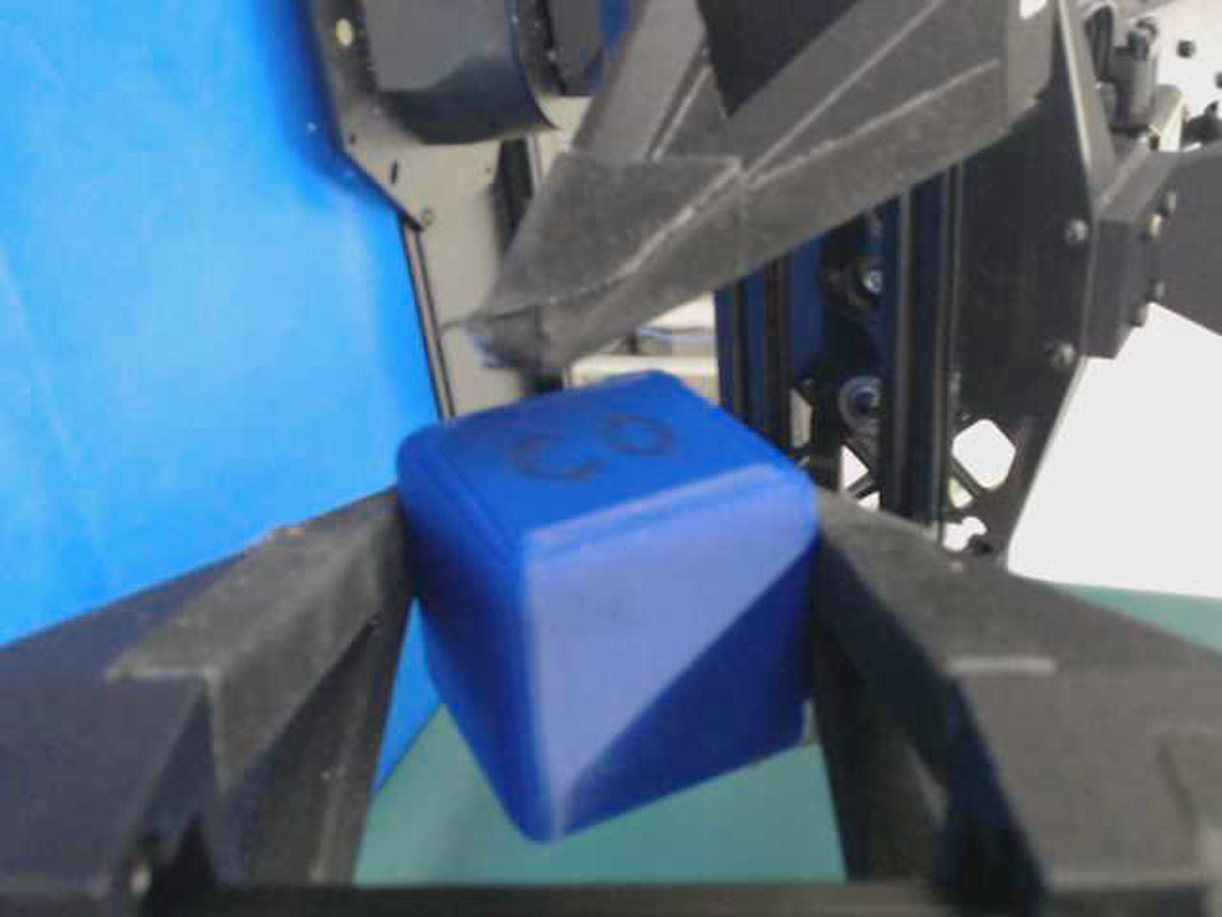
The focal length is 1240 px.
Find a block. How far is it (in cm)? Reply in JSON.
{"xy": [613, 539], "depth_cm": 13.0}
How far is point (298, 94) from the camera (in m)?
0.54
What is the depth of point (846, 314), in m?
0.23
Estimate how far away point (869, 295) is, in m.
0.22
